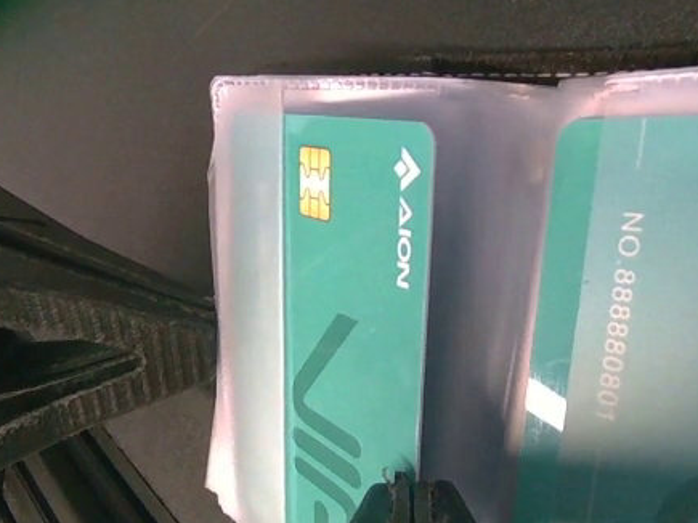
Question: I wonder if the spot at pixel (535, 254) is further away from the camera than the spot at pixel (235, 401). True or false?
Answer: False.

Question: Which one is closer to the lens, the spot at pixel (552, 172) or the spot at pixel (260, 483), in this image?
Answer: spot at pixel (552, 172)

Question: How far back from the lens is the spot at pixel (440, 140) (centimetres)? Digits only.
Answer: 9.3

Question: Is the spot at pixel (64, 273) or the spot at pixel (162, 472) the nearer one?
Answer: spot at pixel (64, 273)

